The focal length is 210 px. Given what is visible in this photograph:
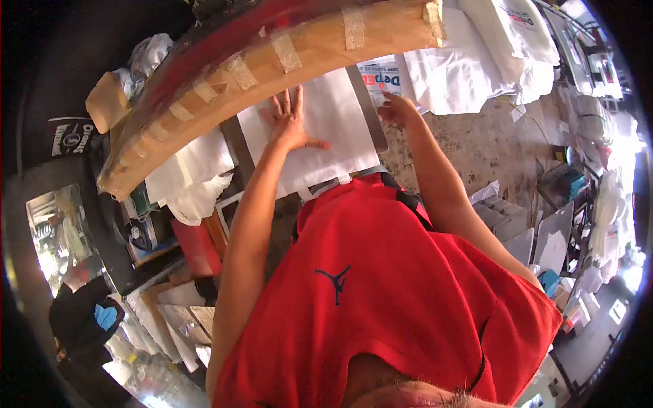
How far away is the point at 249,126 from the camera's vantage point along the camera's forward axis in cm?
49.2

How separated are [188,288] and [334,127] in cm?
154.0

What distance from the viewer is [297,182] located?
1.758 ft

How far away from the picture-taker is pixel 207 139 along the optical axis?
570mm

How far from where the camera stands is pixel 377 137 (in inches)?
18.95

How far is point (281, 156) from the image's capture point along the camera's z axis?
417mm

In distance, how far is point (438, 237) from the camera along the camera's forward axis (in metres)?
0.235

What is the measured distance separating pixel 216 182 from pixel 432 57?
0.837 metres

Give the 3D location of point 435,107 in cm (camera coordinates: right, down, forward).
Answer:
(33.2, -28.3, 54.1)

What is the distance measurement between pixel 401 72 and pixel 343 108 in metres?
0.265

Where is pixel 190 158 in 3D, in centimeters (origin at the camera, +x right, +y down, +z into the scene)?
(-39.4, -11.9, 50.6)

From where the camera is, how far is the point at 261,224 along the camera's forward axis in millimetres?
359

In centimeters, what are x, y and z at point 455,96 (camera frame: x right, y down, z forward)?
(40.8, -32.9, 52.4)

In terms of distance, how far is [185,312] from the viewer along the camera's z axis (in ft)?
2.821

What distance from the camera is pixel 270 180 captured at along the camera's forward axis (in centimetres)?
39.8

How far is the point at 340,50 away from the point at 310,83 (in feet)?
1.320
